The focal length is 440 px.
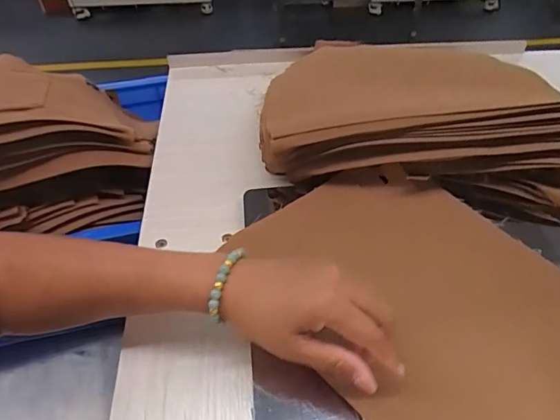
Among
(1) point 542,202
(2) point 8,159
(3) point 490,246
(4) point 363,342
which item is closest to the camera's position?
(4) point 363,342

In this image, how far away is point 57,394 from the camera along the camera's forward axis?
625 mm

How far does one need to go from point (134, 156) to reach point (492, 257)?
17.01 inches

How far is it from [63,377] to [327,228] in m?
0.443

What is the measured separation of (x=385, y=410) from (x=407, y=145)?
264 mm

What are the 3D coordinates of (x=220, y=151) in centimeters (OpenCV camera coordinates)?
(-7.5, -7.5, 57.2)

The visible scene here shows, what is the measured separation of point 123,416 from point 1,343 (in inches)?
17.02

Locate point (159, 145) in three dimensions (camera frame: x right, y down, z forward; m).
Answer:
(-0.156, -0.084, 0.589)

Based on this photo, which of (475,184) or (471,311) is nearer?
(471,311)

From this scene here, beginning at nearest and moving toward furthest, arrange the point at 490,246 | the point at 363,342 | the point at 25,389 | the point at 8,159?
the point at 363,342 < the point at 490,246 < the point at 8,159 < the point at 25,389

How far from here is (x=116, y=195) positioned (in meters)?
0.579

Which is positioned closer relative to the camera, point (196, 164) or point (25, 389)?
point (196, 164)

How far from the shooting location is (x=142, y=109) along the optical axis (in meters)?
0.818

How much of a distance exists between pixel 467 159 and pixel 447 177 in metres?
0.029

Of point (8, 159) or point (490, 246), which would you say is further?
point (8, 159)

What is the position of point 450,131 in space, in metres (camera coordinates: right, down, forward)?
(0.180, -0.083, 0.457)

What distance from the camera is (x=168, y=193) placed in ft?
1.713

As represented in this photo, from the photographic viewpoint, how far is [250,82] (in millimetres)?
677

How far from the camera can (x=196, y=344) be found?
38.5 centimetres

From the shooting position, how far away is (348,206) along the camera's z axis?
487 mm

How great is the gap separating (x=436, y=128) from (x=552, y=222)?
178 mm

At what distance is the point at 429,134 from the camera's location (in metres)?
0.459

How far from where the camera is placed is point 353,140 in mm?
464
